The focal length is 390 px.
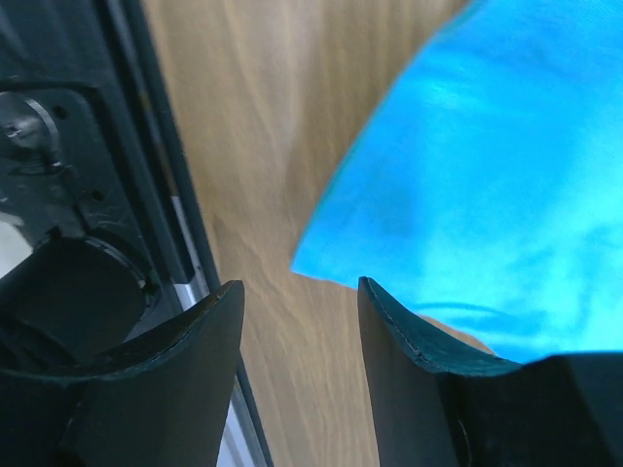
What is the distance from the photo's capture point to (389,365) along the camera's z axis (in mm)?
85

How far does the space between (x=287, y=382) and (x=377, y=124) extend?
0.19m

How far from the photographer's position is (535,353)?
0.591 feet

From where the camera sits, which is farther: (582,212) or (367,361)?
(582,212)

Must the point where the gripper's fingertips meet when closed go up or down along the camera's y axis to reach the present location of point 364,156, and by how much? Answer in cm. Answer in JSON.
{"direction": "up", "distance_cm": 5.1}

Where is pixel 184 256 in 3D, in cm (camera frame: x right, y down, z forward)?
(-7.0, 1.1, 20.8)

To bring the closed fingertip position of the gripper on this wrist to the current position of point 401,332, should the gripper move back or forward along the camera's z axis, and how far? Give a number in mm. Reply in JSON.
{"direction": "back", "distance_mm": 59}

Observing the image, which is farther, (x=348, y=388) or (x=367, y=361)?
(x=348, y=388)

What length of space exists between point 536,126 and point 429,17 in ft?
0.17

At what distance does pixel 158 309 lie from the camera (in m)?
0.24

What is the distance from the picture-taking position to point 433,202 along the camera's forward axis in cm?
15.9

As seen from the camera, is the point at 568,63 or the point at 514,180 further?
the point at 514,180

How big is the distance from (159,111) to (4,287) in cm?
9.6

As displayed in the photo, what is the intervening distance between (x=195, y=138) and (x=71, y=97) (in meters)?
0.07

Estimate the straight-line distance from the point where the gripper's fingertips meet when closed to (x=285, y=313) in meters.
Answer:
0.08

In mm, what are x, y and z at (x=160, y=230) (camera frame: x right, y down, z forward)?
(-79, -3, 199)

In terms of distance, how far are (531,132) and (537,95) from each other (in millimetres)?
13

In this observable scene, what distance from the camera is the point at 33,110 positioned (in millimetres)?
177

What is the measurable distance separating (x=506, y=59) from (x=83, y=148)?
0.604 feet

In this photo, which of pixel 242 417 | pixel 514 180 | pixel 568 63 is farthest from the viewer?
pixel 242 417

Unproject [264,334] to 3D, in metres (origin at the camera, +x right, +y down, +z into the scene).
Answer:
(-0.030, 0.060, 0.235)

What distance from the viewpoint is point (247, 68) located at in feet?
0.47

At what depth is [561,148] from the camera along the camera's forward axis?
136 mm

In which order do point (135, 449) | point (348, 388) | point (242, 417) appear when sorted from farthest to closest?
point (242, 417), point (348, 388), point (135, 449)

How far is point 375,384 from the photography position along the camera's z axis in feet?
0.35

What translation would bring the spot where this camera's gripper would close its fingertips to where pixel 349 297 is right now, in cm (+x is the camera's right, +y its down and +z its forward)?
(2.4, 1.3, 5.3)

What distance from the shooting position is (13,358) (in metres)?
0.12
